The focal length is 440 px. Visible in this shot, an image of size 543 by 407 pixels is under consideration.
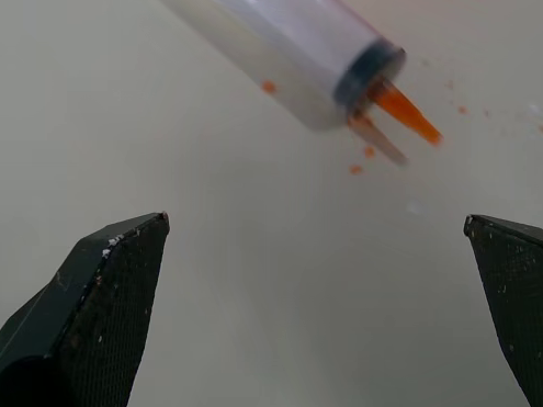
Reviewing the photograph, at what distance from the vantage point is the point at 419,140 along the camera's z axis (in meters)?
0.186

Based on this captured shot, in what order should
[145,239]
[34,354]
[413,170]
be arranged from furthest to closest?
[413,170] → [145,239] → [34,354]

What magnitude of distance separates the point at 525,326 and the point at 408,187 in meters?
0.102

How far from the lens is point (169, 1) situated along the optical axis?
0.206 meters

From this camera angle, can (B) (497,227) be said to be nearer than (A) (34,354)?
No

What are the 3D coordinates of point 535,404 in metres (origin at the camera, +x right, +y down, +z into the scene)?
(0.046, 0.035, 0.073)

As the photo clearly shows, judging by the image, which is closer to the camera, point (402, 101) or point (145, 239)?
point (145, 239)

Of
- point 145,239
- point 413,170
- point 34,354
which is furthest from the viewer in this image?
point 413,170

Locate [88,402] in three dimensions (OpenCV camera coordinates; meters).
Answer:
(-0.027, 0.029, 0.063)

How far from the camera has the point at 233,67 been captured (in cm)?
19.4

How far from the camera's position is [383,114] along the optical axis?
191 mm

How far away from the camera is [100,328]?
67 mm

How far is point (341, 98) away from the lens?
0.617 feet

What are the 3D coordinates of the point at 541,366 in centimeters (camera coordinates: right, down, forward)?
(4.6, 2.8, 7.3)

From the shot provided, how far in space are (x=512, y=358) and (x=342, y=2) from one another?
7.57 inches

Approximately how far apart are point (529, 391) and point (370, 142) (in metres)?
0.124

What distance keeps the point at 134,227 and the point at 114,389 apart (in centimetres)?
2.9

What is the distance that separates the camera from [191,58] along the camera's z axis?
0.193 m

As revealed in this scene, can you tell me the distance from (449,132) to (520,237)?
0.391 ft

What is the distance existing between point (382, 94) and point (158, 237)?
0.135 metres

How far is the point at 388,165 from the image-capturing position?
18.0 centimetres

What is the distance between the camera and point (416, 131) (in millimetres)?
189

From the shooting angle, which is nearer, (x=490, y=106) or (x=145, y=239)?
(x=145, y=239)
